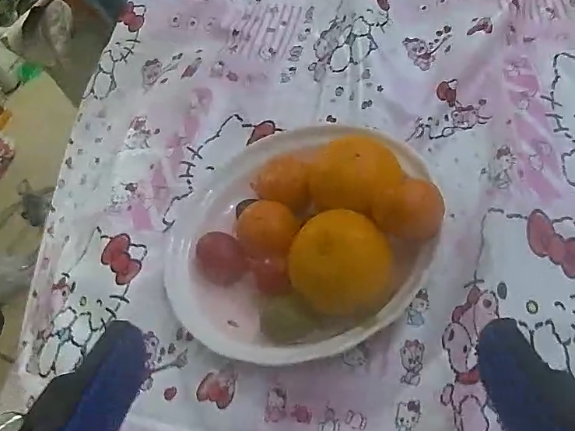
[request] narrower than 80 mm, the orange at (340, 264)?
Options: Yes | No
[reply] Yes
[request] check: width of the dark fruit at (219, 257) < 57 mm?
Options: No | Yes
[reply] Yes
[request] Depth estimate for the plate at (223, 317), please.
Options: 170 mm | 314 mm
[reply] 314 mm
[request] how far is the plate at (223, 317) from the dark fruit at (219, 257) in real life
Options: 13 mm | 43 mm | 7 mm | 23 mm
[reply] 43 mm
